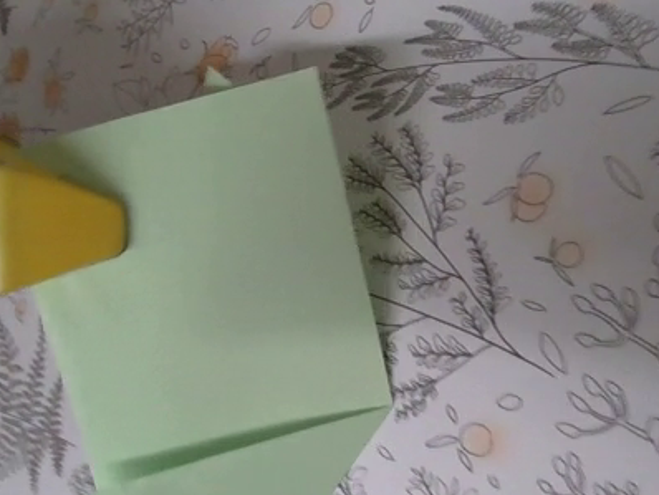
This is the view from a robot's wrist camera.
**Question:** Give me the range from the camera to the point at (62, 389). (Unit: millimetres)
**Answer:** approximately 269 millimeters

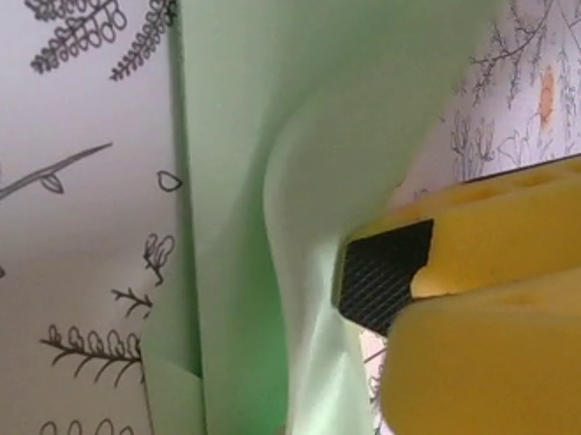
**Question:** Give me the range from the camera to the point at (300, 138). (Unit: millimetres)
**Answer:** approximately 106 millimeters

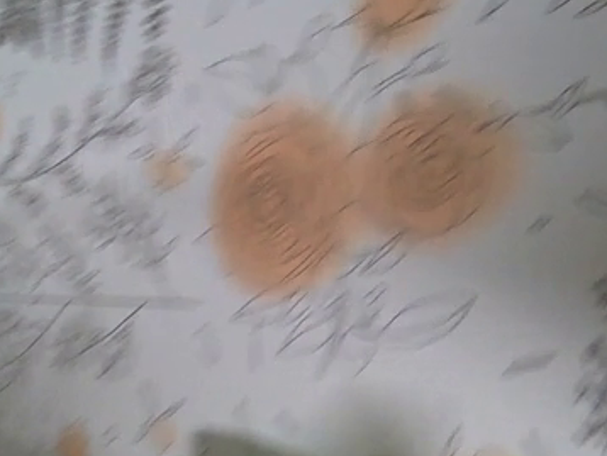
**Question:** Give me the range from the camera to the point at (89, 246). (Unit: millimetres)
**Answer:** approximately 214 millimeters

